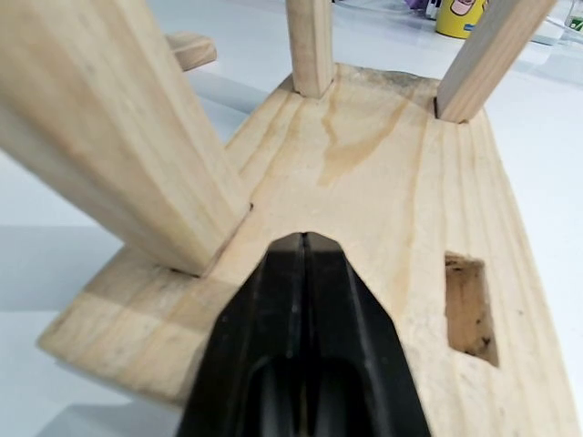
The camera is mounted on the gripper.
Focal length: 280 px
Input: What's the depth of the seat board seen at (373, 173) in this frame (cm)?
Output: It's roughly 13.2 centimeters from the lens.
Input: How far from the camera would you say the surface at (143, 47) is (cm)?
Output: About 6.5 centimeters.
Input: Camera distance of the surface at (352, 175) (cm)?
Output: The depth is 13.1 centimeters.
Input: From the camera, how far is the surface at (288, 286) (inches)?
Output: Roughly 2.6 inches from the viewpoint.
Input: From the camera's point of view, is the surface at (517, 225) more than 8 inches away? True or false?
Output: False.
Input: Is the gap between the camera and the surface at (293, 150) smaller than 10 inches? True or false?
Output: True.
